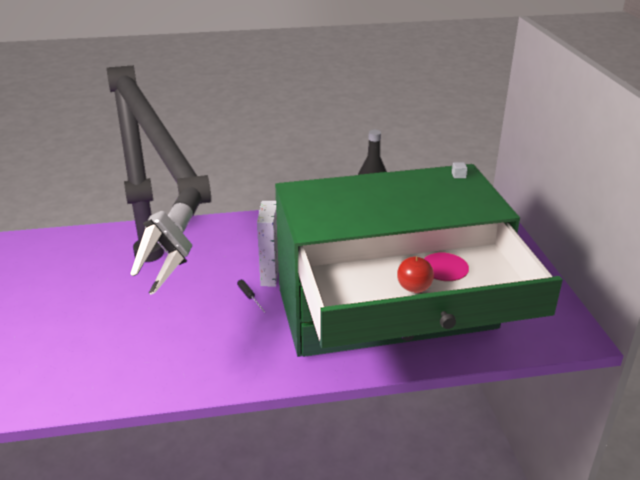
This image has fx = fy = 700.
- depth diff the box at x=267, y=243 - point x=82, y=387: 0.7 ft
- camera depth of the coaster at x=448, y=266: 4.6 ft
- point x=294, y=332 ↔ the box at x=267, y=243 distance: 0.8 ft
- point x=507, y=229 depth from viewpoint: 4.6 ft
